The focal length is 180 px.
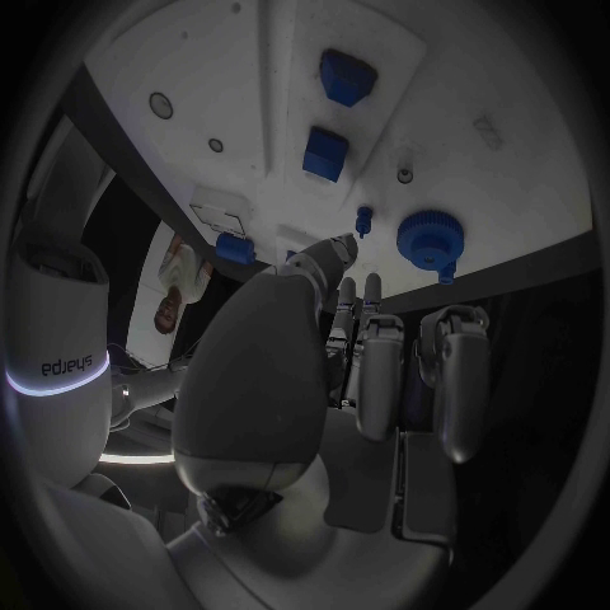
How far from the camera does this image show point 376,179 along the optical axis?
0.10 meters

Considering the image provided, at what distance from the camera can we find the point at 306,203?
136 millimetres

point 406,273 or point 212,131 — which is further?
point 406,273

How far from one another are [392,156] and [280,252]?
0.556 ft

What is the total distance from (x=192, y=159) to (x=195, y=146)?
0.02 m

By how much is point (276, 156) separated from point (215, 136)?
4.4cm

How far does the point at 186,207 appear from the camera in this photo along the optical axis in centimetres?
19.8

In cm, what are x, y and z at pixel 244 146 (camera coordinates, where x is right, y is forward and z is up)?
(-4.1, 9.1, 8.5)

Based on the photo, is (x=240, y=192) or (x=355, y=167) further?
(x=240, y=192)

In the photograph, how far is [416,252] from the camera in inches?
4.47

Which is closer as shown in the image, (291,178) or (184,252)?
(291,178)

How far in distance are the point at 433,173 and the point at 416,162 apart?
1.2cm

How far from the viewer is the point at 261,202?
15.7cm

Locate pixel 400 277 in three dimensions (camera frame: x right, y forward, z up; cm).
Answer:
(11.6, 19.3, 2.9)

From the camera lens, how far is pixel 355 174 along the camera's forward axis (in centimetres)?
9.2

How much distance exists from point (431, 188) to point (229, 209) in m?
0.17

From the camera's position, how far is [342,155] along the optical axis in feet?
0.24

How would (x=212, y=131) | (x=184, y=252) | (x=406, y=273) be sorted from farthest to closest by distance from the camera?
(x=184, y=252) > (x=406, y=273) > (x=212, y=131)

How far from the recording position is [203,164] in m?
0.11

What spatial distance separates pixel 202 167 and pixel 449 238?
0.650ft

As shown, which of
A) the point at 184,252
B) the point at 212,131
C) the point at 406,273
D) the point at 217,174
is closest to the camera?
the point at 212,131

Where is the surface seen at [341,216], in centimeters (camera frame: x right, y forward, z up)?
(3.0, 14.1, 6.3)

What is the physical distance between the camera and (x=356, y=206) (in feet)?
0.41
